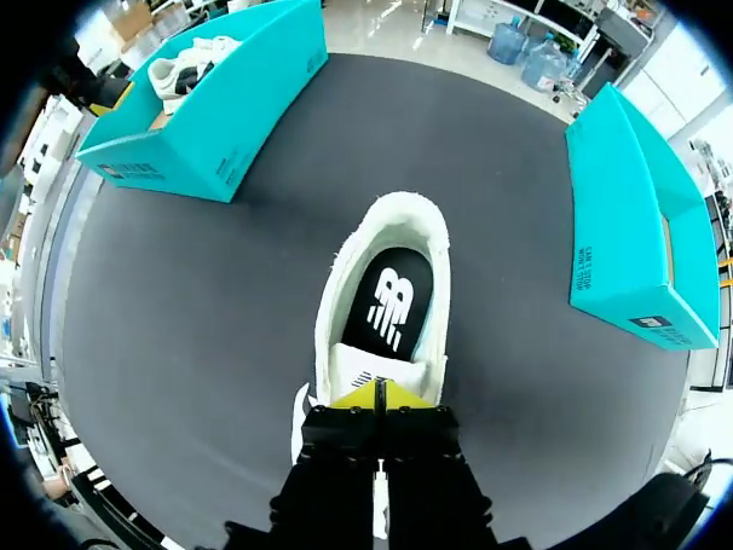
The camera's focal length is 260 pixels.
> Please tell me the depth of the surface at <263, 381> as seen from the camera. Reply in plain English.
The distance between the lens and the surface at <263, 381> is 223 mm.
> From where this photo was taken, how far away is the surface at <324, 90>? Reply in plain English.
The distance between the lens and the surface at <324, 90> is 293 mm.
> Quick check: how far is the surface at <491, 195> from the surface at <550, 268>? Reply in plain English.
Measured point to point, the surface at <491, 195> and the surface at <550, 268> are 109 mm apart.
> Where along the depth axis is the surface at <491, 195>, counting from the camera? Reply in plain English.
The surface at <491, 195> appears at a camera distance of 251 mm.
